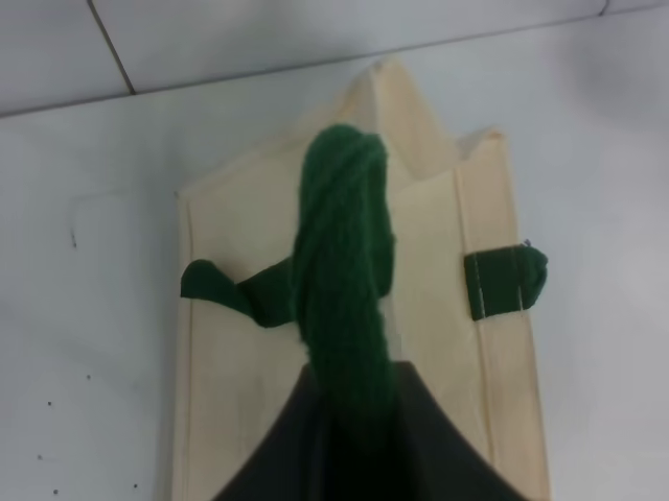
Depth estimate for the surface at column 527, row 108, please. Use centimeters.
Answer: Estimated at 51.3 centimeters.
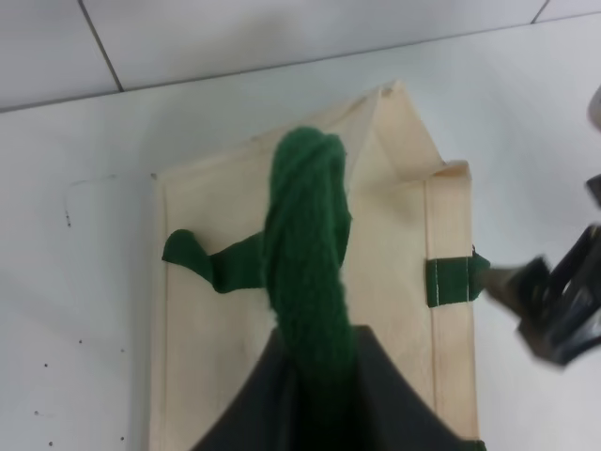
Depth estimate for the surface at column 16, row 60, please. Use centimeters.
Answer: Estimated at 43.7 centimeters.
